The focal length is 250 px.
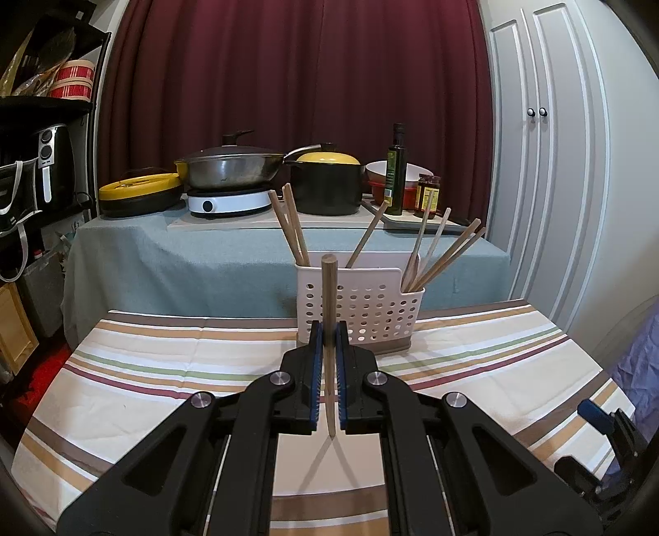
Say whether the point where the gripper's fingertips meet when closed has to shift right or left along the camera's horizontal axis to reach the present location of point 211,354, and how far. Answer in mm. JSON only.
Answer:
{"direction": "left", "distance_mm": 183}

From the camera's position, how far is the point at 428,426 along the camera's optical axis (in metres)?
0.063

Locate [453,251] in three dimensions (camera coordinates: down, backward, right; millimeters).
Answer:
(-19, -295, 158)

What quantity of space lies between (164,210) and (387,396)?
77.2 centimetres

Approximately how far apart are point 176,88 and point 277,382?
46.95 inches

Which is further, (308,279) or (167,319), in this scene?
(167,319)

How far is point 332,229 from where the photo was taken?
0.624 metres

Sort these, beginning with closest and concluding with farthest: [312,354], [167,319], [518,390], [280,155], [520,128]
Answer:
1. [312,354]
2. [518,390]
3. [167,319]
4. [280,155]
5. [520,128]

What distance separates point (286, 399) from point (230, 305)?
0.522 meters

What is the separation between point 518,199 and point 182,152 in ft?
4.682

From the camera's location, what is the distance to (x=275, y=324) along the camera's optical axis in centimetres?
44.2

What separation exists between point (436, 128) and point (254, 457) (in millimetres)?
1212

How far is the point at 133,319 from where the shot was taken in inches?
15.57

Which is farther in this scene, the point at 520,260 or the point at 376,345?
the point at 520,260

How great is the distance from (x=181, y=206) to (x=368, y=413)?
0.827m

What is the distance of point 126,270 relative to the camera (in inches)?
19.43

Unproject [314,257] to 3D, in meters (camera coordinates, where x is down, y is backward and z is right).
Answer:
(-0.014, -0.367, -0.022)

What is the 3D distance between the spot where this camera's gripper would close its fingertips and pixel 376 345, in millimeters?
267

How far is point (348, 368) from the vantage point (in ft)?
0.280

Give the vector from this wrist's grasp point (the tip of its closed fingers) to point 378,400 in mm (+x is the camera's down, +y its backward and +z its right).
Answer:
(8, 59, 16)

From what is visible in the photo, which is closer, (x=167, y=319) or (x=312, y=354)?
(x=312, y=354)

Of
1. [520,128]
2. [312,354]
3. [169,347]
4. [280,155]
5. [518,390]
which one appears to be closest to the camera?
[312,354]

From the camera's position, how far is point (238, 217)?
0.635 m

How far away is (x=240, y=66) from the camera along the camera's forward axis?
29.86 inches

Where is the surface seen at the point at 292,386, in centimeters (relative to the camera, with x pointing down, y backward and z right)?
(3.9, -7.5, -1.2)

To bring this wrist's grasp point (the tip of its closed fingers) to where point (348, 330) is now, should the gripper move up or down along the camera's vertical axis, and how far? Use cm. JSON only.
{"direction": "down", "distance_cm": 5.8}

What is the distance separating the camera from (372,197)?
0.903m
